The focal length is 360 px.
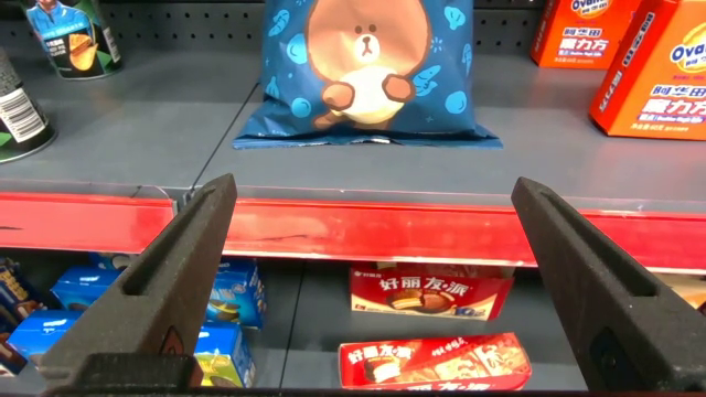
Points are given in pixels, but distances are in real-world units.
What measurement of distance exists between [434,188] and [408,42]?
0.104 m

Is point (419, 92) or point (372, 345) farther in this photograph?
point (372, 345)

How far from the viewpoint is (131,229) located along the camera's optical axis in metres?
0.255

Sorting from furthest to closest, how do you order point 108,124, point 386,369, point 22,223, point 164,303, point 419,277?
point 419,277 > point 386,369 > point 108,124 > point 22,223 > point 164,303

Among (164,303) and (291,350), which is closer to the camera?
(164,303)

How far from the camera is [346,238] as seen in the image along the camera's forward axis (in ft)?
0.817

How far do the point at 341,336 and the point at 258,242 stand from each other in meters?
0.409

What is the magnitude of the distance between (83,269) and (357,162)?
0.512 metres

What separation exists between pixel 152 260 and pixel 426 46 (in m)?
0.233

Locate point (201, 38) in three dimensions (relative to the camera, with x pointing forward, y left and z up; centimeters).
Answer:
(47.1, 19.5, 20.8)

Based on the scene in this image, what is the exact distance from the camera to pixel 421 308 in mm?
626

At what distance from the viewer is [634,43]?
0.918ft

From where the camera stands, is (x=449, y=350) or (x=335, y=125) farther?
(x=449, y=350)

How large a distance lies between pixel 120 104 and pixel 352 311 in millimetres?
467

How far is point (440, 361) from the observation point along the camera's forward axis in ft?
1.546

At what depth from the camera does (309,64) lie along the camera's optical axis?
0.853ft

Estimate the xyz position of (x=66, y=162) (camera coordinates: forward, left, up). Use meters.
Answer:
(0.277, 0.219, 0.026)

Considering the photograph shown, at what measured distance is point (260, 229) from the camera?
24.7cm

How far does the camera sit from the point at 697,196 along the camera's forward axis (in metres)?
0.242

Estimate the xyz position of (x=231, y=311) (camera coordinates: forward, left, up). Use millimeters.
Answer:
(572, 190, -183)

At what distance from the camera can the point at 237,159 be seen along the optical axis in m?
0.282

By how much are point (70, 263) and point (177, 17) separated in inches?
17.10

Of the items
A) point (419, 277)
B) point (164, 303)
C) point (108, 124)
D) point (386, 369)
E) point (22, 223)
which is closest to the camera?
point (164, 303)
